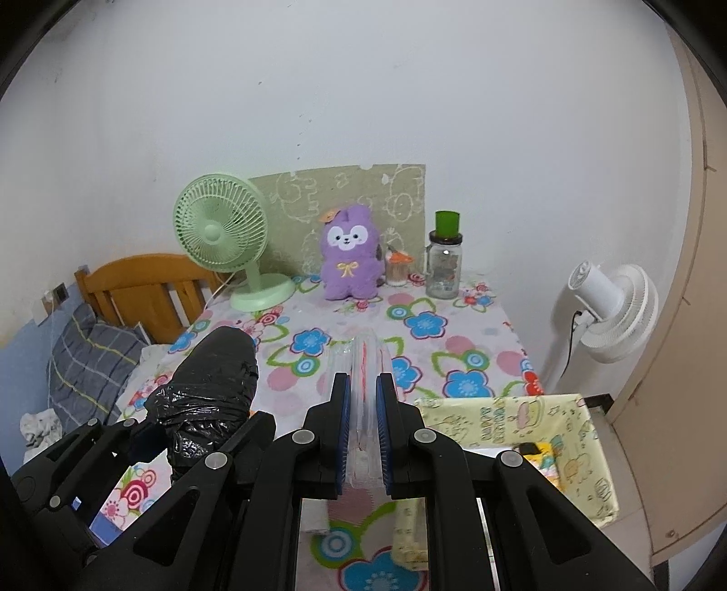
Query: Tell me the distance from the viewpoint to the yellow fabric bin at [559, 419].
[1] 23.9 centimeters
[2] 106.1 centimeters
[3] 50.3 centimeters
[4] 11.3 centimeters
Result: 1
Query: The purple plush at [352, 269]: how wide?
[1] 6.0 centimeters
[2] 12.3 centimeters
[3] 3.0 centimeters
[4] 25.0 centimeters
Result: 2
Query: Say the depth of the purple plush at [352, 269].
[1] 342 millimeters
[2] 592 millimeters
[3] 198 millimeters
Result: 2
